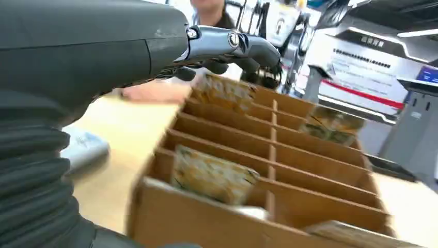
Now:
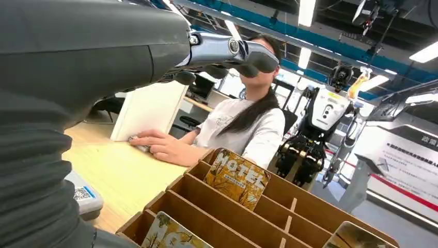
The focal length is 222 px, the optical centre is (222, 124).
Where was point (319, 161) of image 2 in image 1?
[277, 78]
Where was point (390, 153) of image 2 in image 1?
[336, 58]
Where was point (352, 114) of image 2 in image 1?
[302, 25]
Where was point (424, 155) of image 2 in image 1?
[362, 55]
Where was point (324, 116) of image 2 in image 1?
[277, 32]
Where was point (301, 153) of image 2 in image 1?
[260, 72]
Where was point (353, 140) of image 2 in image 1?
[305, 52]
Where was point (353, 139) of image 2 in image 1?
[304, 50]
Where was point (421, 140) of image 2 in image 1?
[360, 41]
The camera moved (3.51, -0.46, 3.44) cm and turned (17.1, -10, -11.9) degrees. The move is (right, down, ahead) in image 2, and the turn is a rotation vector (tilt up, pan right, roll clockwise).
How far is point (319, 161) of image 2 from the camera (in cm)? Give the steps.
Match in image 1: (277, 78)
Lens distortion: small
Without the rotation = (277, 78) rotated by (-17.1, 10, 11.9) degrees = (322, 161)
Disparity in x = 322 − 319 = 3 px, too small to triangulate
Depth ≈ 188.1 cm
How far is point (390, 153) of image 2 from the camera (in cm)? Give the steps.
Match in image 1: (336, 58)
Lens distortion: small
Without the rotation = (336, 58) rotated by (-17.1, 10, 11.9) degrees = (392, 153)
Disparity in x = 392 − 390 = 2 px, too small to triangulate
Depth ≈ 448.3 cm
